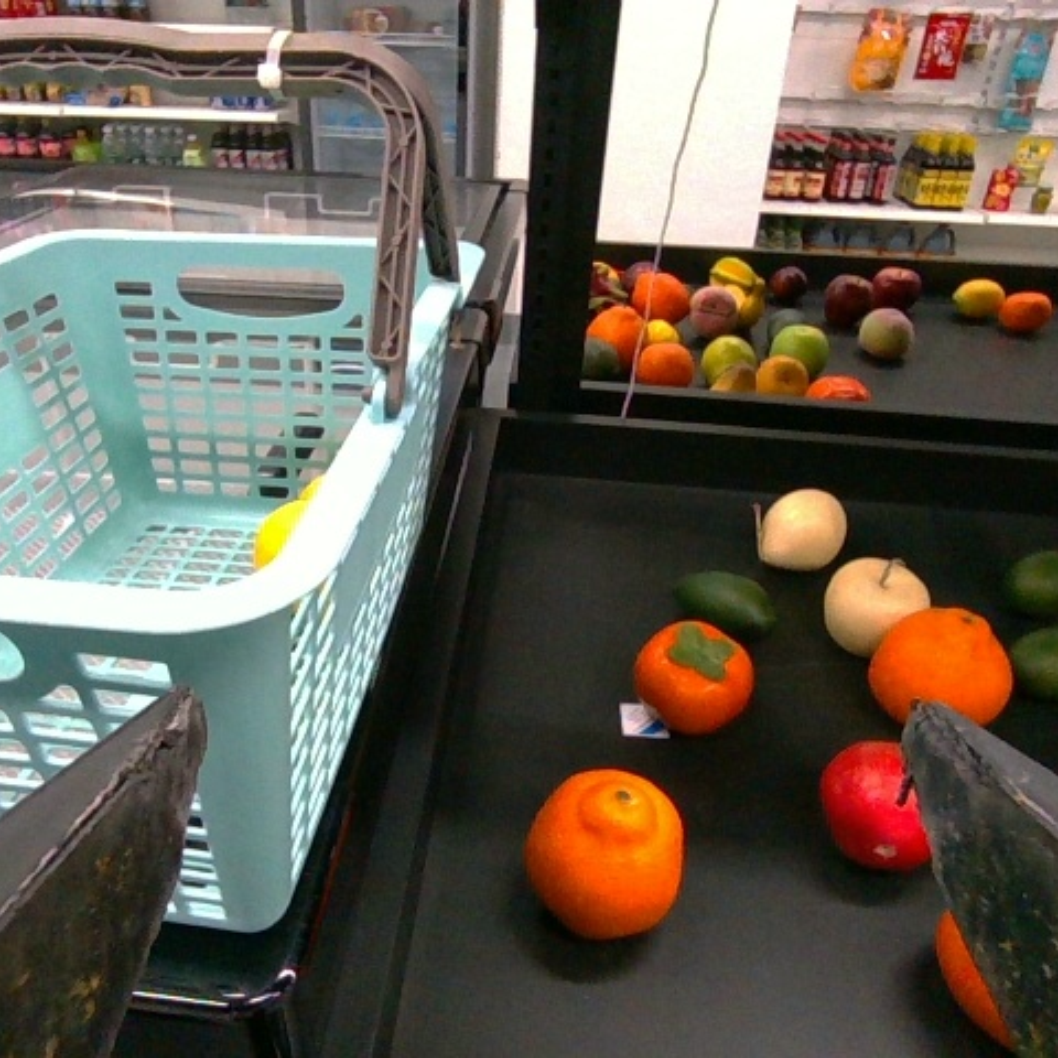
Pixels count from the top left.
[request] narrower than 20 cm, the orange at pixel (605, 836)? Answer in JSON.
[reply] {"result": true}
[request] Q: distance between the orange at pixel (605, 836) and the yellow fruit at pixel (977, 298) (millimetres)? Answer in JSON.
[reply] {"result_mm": 1466}
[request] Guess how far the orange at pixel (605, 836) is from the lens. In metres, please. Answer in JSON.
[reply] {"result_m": 0.484}
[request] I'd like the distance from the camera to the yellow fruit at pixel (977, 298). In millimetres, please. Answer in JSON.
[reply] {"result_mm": 1546}
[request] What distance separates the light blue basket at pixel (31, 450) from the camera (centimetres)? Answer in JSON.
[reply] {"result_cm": 50.4}
